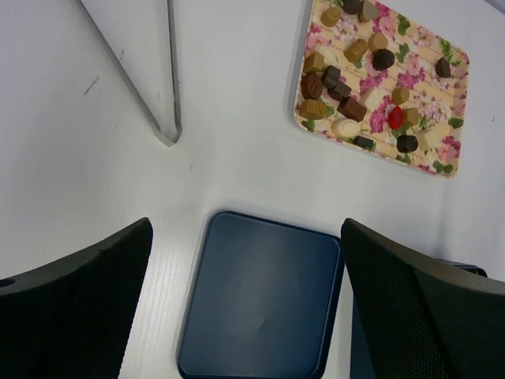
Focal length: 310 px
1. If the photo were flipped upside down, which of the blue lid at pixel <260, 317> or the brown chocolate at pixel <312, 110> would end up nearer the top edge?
The blue lid
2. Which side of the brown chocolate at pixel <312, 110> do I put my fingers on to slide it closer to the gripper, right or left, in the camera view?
Right
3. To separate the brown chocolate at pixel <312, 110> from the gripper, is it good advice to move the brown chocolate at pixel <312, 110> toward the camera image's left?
No
